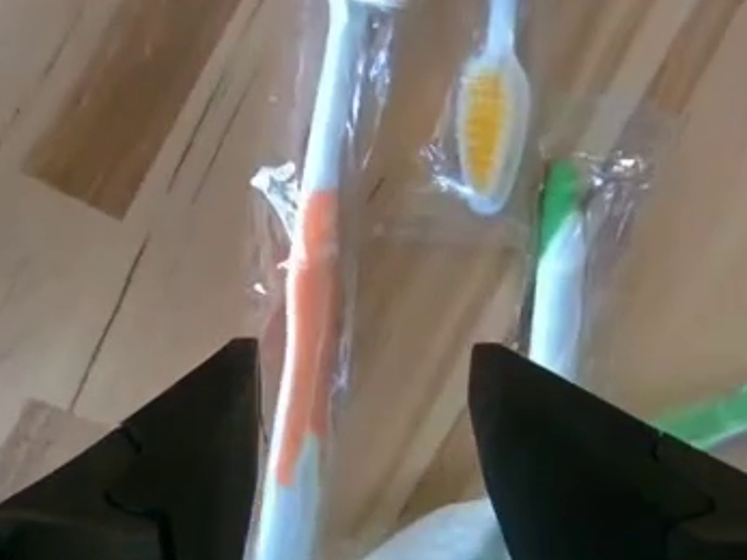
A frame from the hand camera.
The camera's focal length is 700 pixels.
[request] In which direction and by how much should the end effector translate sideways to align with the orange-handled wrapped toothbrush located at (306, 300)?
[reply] Roughly 9 millimetres to the left.
